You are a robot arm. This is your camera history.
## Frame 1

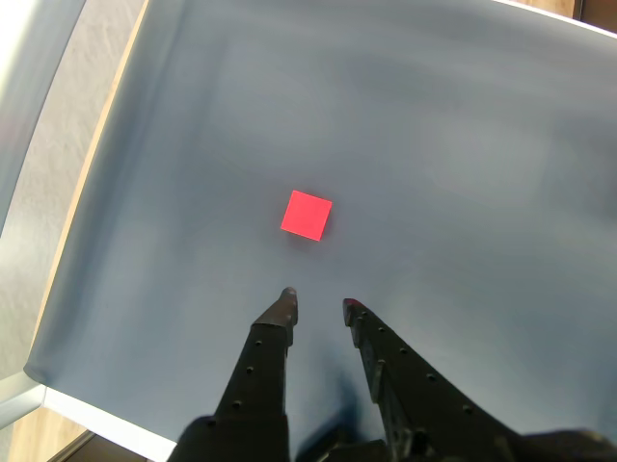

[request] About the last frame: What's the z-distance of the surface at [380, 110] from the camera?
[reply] 21.4 cm
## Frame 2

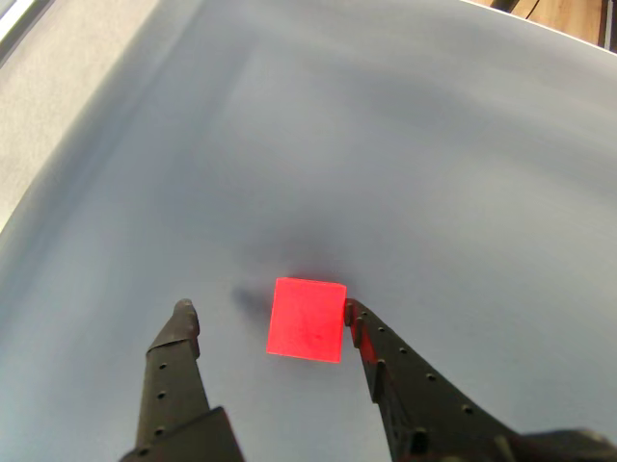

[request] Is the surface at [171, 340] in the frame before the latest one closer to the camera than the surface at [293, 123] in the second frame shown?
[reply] No
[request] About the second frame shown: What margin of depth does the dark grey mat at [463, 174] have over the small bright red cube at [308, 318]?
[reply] 4.6 cm
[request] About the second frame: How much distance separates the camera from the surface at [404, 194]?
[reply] 16.6 cm
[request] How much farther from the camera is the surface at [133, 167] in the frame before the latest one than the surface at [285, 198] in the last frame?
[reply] 5.6 cm
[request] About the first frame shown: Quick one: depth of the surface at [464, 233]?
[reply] 20.7 cm
